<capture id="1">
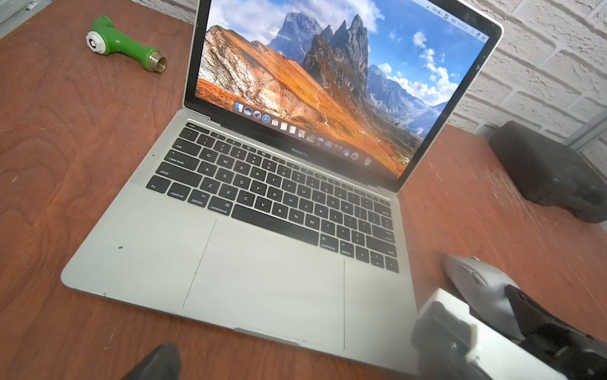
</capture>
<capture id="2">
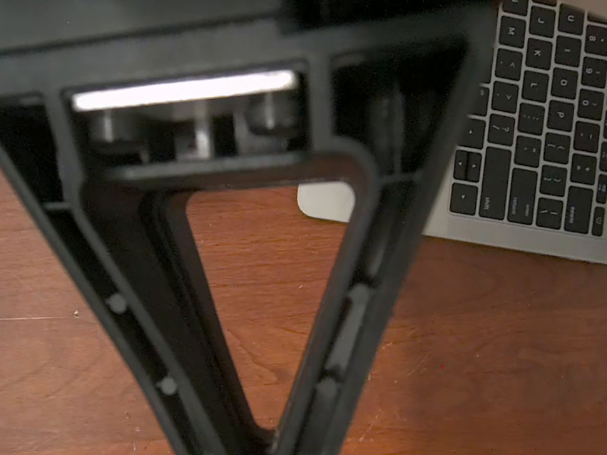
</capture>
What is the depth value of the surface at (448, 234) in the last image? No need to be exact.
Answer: roughly 30 cm
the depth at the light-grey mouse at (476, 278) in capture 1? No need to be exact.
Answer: roughly 30 cm
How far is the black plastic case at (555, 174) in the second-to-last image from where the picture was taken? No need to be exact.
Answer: roughly 53 cm
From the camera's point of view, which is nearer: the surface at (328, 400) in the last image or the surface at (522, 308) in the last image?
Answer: the surface at (328, 400) in the last image
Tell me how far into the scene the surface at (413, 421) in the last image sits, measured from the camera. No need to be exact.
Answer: roughly 29 cm
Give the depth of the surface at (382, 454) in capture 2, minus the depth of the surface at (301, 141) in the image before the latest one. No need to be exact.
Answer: -7 cm
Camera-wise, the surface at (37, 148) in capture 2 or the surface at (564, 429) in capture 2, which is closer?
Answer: the surface at (37, 148) in capture 2
